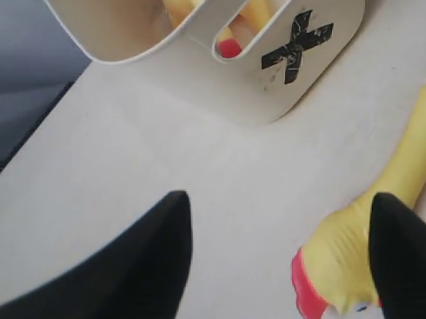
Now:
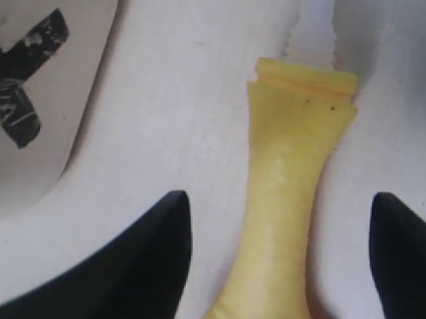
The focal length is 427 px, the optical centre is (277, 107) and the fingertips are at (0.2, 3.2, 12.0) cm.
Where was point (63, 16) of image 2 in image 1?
[332, 28]
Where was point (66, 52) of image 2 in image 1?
[324, 47]
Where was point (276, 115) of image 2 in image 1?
out of view
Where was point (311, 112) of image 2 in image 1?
out of view
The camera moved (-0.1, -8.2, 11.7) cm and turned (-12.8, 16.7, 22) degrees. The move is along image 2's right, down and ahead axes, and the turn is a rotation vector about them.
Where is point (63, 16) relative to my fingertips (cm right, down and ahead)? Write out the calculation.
Match in image 1: (332, 28)
Lens distortion: small
Corrected for the turn = (332, 28) rotated by (12.8, -16.7, -22) degrees = (152, -69)
Disparity in x = 152 - 63 = 89 px
Pixels from centre = 152 - 277 = -125 px
Depth = (focal length * move right - pixels from centre * move ahead) / disparity = (427 * (-0.1) - (-125) * 11.7) / 89 = (-42.7 - (-1462.5)) / 89 = 1419.8 / 89 = 16.0 cm
Right of the camera ~ -7.9 cm
Down from the camera ~ -3.3 cm
From the fingertips = (right, down, depth) - fingertips = (-7.9, -3.3, 16.0) - (0.2, 3.2, 12.0) = (-8.1, -6.5, 4.0) cm
Would the fingertips close on that exact spot? no
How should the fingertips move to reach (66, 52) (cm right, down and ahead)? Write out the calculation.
Match in image 1: (324, 47)
Lens distortion: small
Corrected for the turn = (324, 47) rotated by (12.8, -16.7, -22) degrees = (152, -45)
Disparity in y = -45 - 52 = -97 px
Pixels from centre = -45 - 107 = -152 px
Depth = (focal length * move down - pixels from centre * move ahead) / disparity = (427 * (-8.2) - (-152) * 11.7) / (-97) = (-3501.4 - (-1778.4)) / (-97) = -1723 / (-97) = 17.8 cm
Right of the camera ~ -8.6 cm
Down from the camera ~ -2.2 cm
From the fingertips = (right, down, depth) - fingertips = (-8.6, -2.2, 17.8) - (0.2, 3.2, 12.0) = (-8.8, -5.4, 5.8) cm
Would the fingertips close on that exact spot? no
